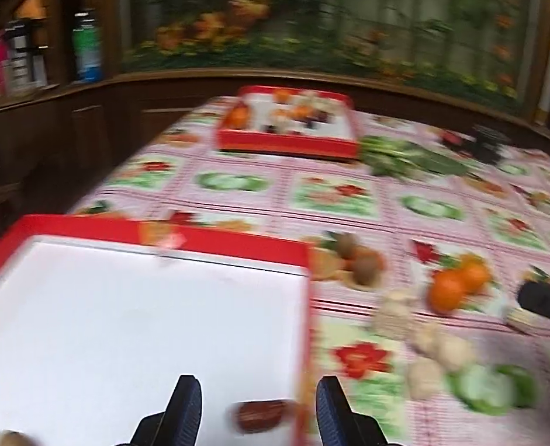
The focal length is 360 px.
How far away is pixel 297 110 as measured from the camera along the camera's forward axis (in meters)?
0.622

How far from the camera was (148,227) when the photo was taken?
0.904ft

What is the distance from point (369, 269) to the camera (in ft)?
0.925

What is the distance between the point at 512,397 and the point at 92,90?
5.137 ft

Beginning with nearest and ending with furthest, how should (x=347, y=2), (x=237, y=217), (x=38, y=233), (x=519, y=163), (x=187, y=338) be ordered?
(x=187, y=338), (x=38, y=233), (x=237, y=217), (x=519, y=163), (x=347, y=2)

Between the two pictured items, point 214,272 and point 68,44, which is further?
point 68,44

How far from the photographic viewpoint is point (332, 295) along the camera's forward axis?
274mm

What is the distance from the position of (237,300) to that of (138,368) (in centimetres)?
8.7

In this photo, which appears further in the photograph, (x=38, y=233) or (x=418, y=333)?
(x=38, y=233)

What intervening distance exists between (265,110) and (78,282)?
1.692 ft

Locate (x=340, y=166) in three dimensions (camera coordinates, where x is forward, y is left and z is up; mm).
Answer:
(490, -90, 79)

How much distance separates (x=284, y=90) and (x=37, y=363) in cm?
66.4

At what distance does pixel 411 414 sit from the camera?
0.185 m

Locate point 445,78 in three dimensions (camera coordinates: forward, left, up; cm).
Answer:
(131.0, -70.2, 63.4)

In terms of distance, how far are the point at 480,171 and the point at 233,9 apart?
1.099 meters

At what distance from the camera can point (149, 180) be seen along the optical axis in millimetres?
411

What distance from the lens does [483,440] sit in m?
0.167

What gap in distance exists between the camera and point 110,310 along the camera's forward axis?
0.755 ft

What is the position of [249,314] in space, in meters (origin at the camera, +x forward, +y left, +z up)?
(0.241, 0.017, -0.063)

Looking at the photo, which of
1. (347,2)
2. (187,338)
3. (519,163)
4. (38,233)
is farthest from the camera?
(347,2)

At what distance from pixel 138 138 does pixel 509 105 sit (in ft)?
5.257

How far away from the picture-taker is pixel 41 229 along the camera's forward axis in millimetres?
286
